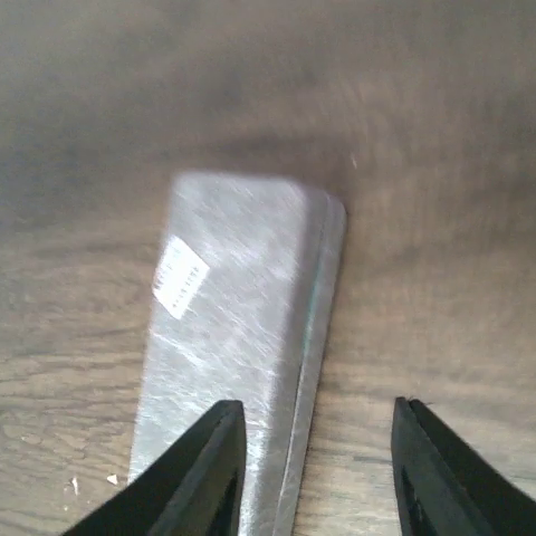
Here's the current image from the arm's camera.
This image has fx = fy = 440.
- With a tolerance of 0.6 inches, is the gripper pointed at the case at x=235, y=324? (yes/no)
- No.
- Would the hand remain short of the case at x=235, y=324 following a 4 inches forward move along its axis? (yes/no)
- No.
